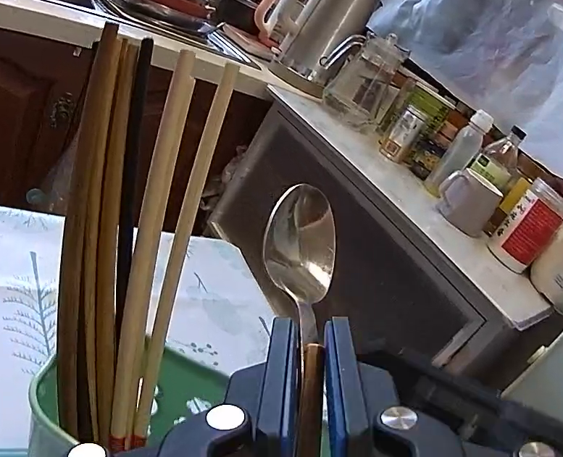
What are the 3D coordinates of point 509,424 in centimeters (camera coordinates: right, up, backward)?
(7.1, -6.2, -11.8)

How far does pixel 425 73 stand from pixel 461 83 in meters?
0.114

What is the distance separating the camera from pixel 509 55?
86.5 cm

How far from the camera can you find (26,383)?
260mm

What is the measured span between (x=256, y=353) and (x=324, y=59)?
0.869m

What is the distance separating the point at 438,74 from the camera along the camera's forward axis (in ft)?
3.229

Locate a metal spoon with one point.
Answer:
(299,247)

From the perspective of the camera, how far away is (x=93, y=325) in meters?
0.138

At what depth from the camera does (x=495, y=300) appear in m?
0.552

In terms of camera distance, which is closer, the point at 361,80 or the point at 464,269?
the point at 464,269

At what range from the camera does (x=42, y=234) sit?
384mm

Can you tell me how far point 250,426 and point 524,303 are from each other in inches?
25.08

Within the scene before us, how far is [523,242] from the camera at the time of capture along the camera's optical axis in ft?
2.245

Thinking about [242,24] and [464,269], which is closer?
[464,269]

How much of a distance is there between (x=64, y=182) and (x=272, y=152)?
49.4 centimetres

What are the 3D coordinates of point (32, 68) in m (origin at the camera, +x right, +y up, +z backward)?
(-0.486, 0.305, -0.731)

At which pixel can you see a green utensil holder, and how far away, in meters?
(44, 410), 0.127 meters

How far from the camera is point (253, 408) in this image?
0.300 feet

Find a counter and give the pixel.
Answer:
(377, 164)

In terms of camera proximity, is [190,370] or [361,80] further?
[361,80]
